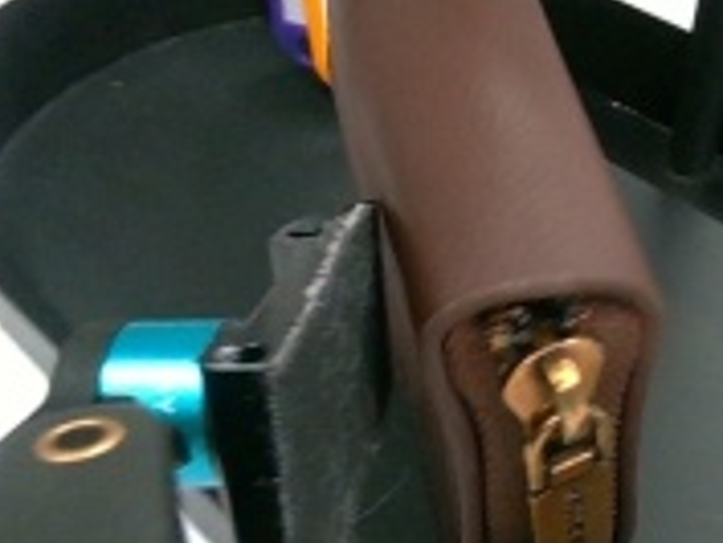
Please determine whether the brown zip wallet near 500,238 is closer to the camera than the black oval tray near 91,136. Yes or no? Yes.
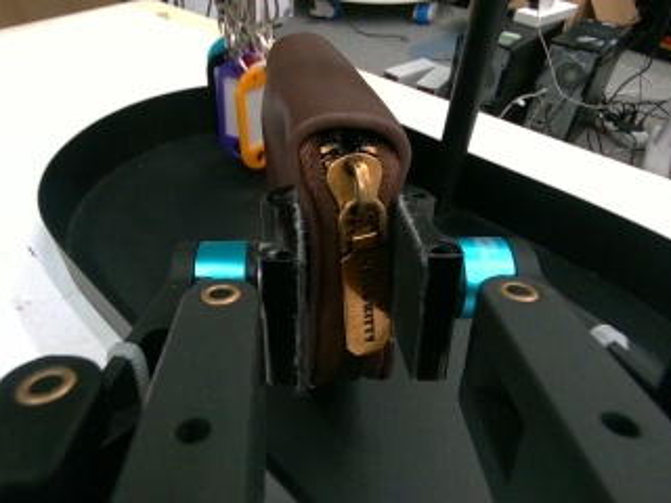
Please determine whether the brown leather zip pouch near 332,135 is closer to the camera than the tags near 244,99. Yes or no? Yes.
